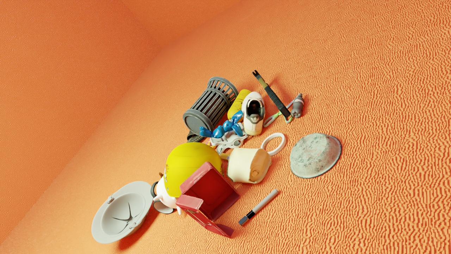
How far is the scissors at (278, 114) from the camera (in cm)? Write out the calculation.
Edge pixels: (263, 125), (293, 103)
Real span across the view ≈ 13.5 cm
Span in the image = √((293 − 263)² + (125 − 103)²) = 37 px
Focal length ≈ 320 px
Depth = focal length × real span / span in the image = 320 × 13.5 / 37 = 116.8 cm
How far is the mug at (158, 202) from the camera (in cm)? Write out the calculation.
Edge pixels: (152, 183), (169, 213)
Real span across the view ≈ 12.6 cm
Span in the image = √((169 − 152)² + (213 − 183)²) = 34 px
Depth = focal length × real span / span in the image = 320 × 12.6 / 34 = 118.6 cm
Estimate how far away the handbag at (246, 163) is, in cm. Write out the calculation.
Edge pixels: (227, 163), (271, 163)
Real span across the view ≈ 13.7 cm
Span in the image = 271 − 227 = 44 px
Depth = focal length × real span / span in the image = 320 × 13.7 / 44 = 99.6 cm
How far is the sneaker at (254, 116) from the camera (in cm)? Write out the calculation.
Edge pixels: (250, 92), (256, 135)
Real span across the view ≈ 16.5 cm
Span in the image = √((256 − 250)² + (135 − 92)²) = 43 px
Depth = focal length × real span / span in the image = 320 × 16.5 / 43 = 122.8 cm
